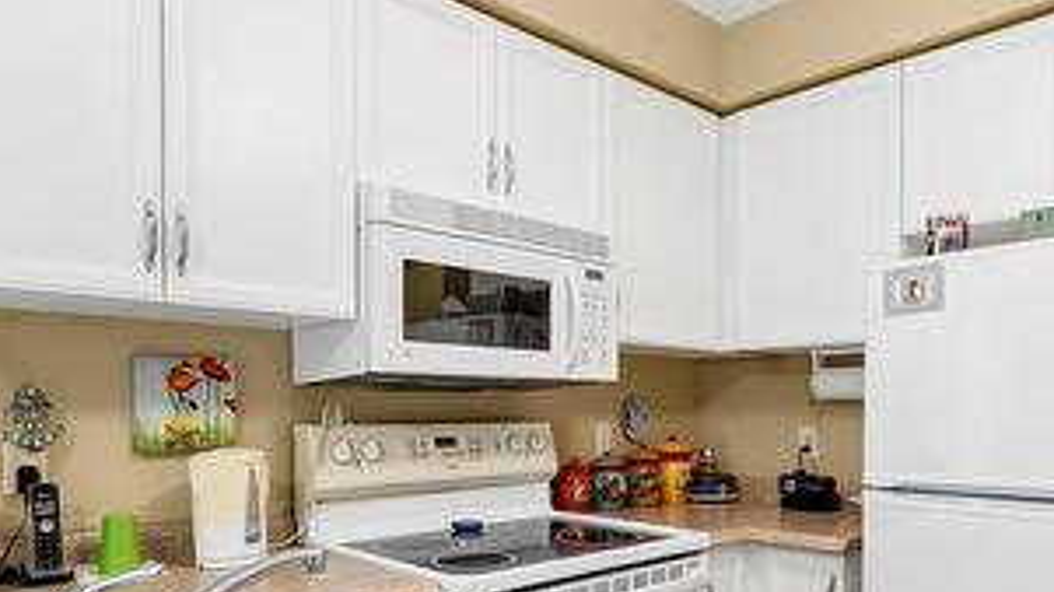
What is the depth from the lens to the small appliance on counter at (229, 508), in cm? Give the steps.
Edge pixels: (229, 447), (229, 567)
True size across the view ≈ 25.8 cm
Size in pixels = 567 - 447 = 120 px
Focal length ≈ 800 px
Distance from the camera = focal length · true size / size in pixels = 800 · 25.8 / 120 = 172.0 cm
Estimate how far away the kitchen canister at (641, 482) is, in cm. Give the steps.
Edge pixels: (641, 449), (647, 507)
True size across the view ≈ 20.2 cm
Size in pixels = √((647 - 641)² + (507 - 449)²) = 58 px
Distance from the camera = focal length · true size / size in pixels = 800 · 20.2 / 58 = 278.6 cm
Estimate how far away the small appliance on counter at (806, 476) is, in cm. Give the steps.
Edge pixels: (809, 445), (809, 513)
True size across the view ≈ 22.6 cm
Size in pixels = 513 - 445 = 68 px
Distance from the camera = focal length · true size / size in pixels = 800 · 22.6 / 68 = 265.9 cm
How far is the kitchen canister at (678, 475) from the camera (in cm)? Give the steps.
Edge pixels: (675, 435), (675, 506)
True size across the view ≈ 25.3 cm
Size in pixels = 506 - 435 = 71 px
Distance from the camera = focal length · true size / size in pixels = 800 · 25.3 / 71 = 285.1 cm
